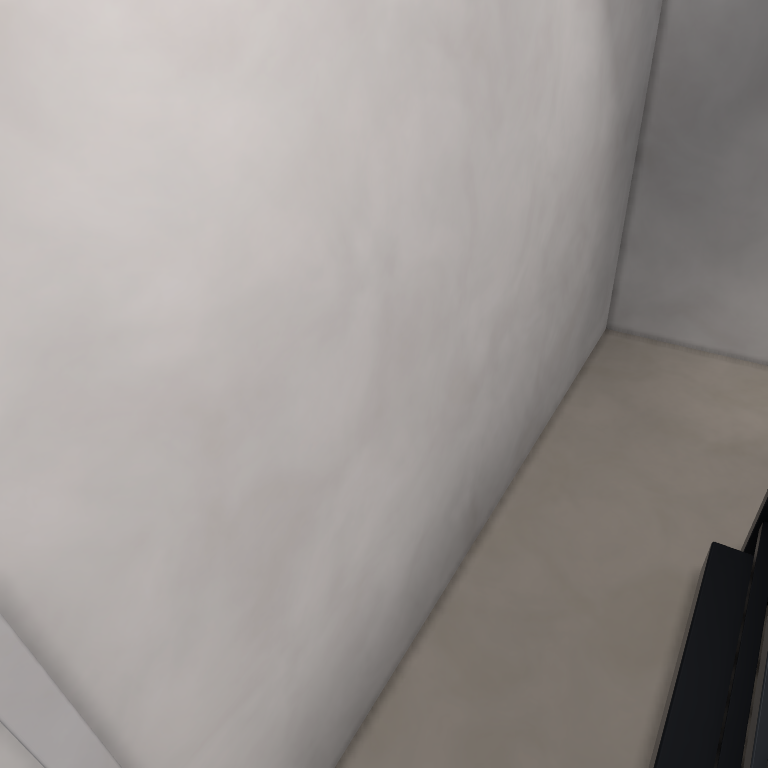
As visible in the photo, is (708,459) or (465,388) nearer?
(465,388)

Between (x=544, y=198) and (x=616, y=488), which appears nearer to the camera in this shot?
(x=544, y=198)

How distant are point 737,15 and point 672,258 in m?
1.098

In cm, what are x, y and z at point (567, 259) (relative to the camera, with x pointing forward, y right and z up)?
(248.1, 74.6, 50.6)

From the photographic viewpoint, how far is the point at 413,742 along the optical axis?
6.153 ft

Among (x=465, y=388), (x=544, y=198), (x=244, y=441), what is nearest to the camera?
(x=244, y=441)

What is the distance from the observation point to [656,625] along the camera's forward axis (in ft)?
6.960

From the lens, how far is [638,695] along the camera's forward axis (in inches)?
76.34

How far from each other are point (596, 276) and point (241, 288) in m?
2.472

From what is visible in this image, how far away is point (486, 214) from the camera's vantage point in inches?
65.25

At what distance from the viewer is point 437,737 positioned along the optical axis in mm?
1882

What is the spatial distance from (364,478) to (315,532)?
19.3 cm

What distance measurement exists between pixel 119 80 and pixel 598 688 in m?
2.087

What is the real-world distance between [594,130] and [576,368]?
1290 millimetres

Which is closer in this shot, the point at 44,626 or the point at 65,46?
the point at 65,46

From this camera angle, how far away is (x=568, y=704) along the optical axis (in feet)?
6.340

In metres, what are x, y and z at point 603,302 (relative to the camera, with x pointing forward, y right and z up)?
(3.350, 1.204, 0.447)

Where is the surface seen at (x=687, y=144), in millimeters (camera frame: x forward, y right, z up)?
(2874, 1428, 1127)

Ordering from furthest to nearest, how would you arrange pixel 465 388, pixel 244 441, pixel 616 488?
pixel 616 488, pixel 465 388, pixel 244 441

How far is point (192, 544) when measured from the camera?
100.5 cm

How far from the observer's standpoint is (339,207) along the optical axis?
1.092 metres

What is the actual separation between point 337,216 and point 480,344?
0.906m

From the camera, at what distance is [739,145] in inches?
108.84
